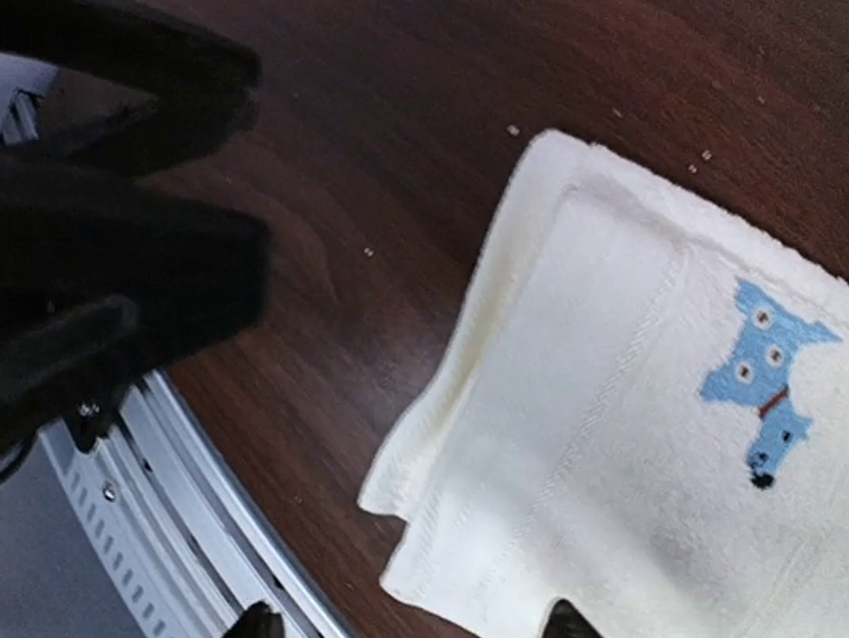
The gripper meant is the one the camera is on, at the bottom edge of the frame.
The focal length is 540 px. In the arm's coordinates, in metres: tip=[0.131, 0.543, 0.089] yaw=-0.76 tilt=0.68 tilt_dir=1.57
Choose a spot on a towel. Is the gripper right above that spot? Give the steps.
Towel: pixel (651, 438)
Going straight down, the gripper lands at: (517, 538)
Gap right in the image ≈ 0.038 m
Gap up in the image ≈ 0.029 m
Image right, in the arm's axes = (cos(yaw), sin(yaw)) = (cos(-0.76), sin(-0.76)) = (0.725, -0.689)
Image up, in the arm's axes = (-sin(yaw), cos(yaw)) = (0.689, 0.725)
Move = gap right × image right + gap up × image up = 0.038 × (0.725, -0.689) + 0.029 × (0.689, 0.725) = (0.048, -0.005) m
Target = tip + move = (0.131, 0.543) + (0.048, -0.005) = (0.179, 0.538) m
Length of the move = √(0.048² + (-0.005)²) = 0.048 m
Lined up (within 0.02 m)? 0.048 ≥ 0.02, so no
